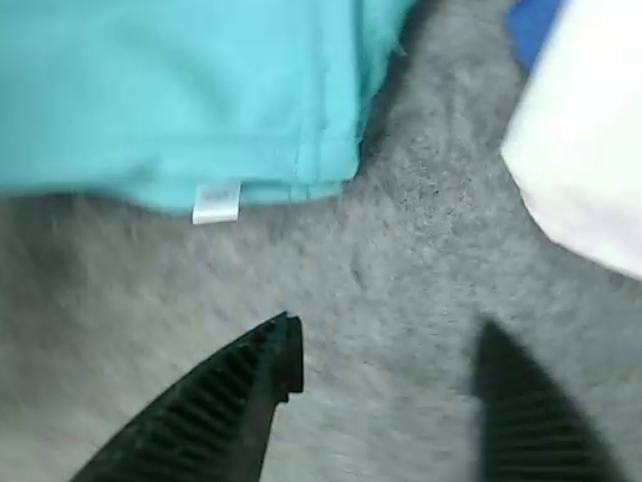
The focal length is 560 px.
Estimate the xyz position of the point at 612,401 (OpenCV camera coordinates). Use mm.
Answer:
(120, 66, 229)

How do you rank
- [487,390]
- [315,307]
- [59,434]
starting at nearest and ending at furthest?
[487,390], [315,307], [59,434]

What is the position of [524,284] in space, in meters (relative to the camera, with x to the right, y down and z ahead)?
(0.077, 0.016, 0.212)

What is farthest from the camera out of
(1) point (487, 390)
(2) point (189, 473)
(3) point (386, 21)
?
(3) point (386, 21)

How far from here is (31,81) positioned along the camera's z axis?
19.4cm

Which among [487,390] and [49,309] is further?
[49,309]

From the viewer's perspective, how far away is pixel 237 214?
209 millimetres

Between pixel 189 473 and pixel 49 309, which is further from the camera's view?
pixel 49 309

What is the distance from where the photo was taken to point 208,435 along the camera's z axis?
94 millimetres

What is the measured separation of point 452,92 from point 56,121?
0.135 metres

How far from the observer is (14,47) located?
19.0cm

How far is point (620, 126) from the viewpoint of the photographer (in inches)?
5.52

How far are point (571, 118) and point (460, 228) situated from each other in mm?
67

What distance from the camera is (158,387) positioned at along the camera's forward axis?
245mm

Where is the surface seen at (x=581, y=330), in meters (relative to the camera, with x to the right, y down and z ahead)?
(0.101, 0.035, 0.217)

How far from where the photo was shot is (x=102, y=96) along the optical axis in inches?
7.66

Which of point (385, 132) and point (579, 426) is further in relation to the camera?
point (385, 132)

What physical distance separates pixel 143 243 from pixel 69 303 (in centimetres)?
4.4

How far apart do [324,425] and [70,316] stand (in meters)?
0.116

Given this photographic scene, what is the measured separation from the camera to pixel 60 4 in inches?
7.24

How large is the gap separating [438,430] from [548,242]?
0.095 metres

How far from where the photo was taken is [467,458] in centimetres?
24.6

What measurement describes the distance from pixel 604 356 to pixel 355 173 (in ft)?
0.405
